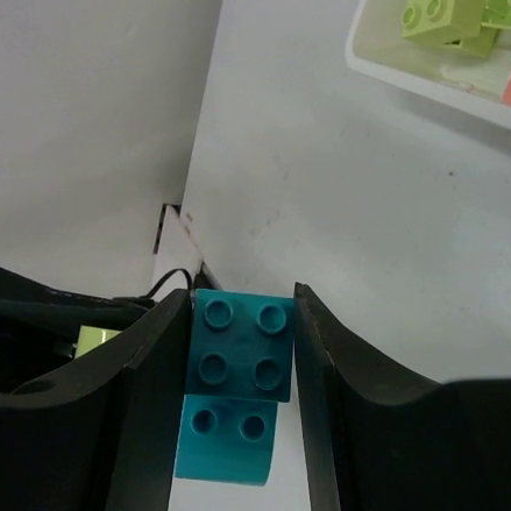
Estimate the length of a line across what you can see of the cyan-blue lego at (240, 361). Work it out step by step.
Actual size ≈ 3.0 cm
Endpoints: (237, 397), (246, 295)
Size in the image = √((246 − 237)² + (397 − 295)²) = 102 px
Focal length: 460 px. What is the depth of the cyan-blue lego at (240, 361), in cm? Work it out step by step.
Depth = focal length × actual size / size in the image = 460 × 3.0 / 102 = 13.5 cm
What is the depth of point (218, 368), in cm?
13.8
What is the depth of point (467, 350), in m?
0.236
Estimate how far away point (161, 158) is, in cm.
73.6
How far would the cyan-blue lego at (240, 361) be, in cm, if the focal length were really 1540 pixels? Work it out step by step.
Depth = focal length × actual size / size in the image = 1540 × 3.0 / 102 = 45.3 cm
